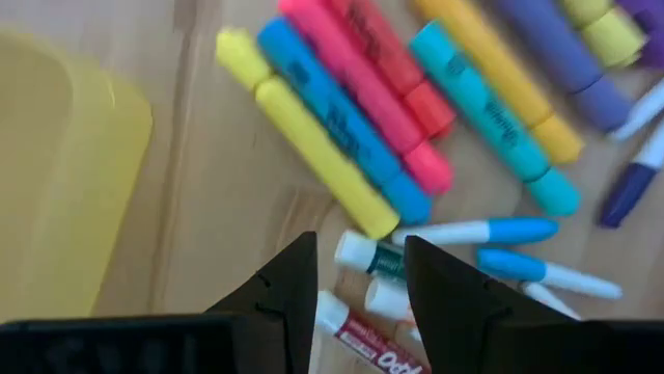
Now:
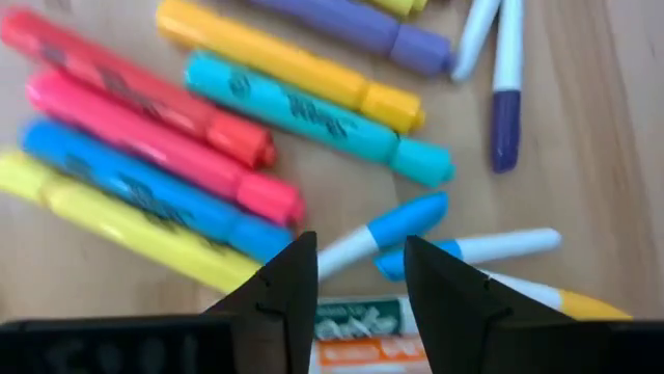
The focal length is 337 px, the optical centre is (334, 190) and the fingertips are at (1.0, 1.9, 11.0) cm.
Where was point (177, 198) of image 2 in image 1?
[363, 137]
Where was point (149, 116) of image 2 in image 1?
[368, 58]
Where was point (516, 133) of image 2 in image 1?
[633, 203]
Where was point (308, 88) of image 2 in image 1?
[504, 96]
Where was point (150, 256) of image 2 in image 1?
[317, 170]
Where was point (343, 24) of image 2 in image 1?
[561, 55]
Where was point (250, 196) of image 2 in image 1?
[416, 160]
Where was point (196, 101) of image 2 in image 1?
[412, 64]
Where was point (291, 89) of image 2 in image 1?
[491, 90]
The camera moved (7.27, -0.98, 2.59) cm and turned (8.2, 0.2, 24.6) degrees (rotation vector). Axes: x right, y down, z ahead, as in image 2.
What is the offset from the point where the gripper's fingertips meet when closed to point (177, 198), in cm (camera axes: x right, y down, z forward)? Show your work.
Match in image 1: (363, 137)
Lens distortion: small
With the camera's turn undone = (363, 137) rotated by (-8.2, -0.2, -24.6) degrees = (347, 177)
Parallax in x = 347 - 177 = 170 px
Pixels from centre = 347 - 334 = 13 px
Depth = (focal length * move right - pixels from centre * move ahead) / parallax = (337 * 7.27 - 13 * 2.59) / 170 = (2449.99 - 33.67) / 170 = 2416.32 / 170 = 14.2 cm
Right of the camera = (x - centre x) * depth / focal length = (177 - 334) * 14.2 / 337 = -6.6 cm
Down from the camera = (y - centre y) * depth / focal length = (198 - 190) * 14.2 / 337 = 0.3 cm
From the fingertips = (right, down, depth) - fingertips = (-6.6, 0.3, 14.2) - (1.0, 1.9, 11.0) = (-7.6, -1.6, 3.2) cm
Would the fingertips close on that exact spot? no
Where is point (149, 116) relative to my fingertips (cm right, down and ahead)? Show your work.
Match in image 1: (368, 58)
Lens distortion: small
With the camera's turn undone = (368, 58) rotated by (-8.2, -0.2, -24.6) degrees = (320, 108)
Parallax in x = 320 - 149 = 171 px
Pixels from centre = 320 - 334 = -14 px
Depth = (focal length * move right - pixels from centre * move ahead) / parallax = (337 * 7.27 - (-14) * 2.59) / 171 = (2449.99 - (-36.26)) / 171 = 2486.25 / 171 = 14.5 cm
Right of the camera = (x - centre x) * depth / focal length = (149 - 334) * 14.5 / 337 = -8.0 cm
Down from the camera = (y - centre y) * depth / focal length = (116 - 190) * 14.5 / 337 = -3.2 cm
From the fingertips = (right, down, depth) - fingertips = (-8.0, -3.2, 14.5) - (1.0, 1.9, 11.0) = (-9.0, -5.1, 3.5) cm
Would the fingertips close on that exact spot? no
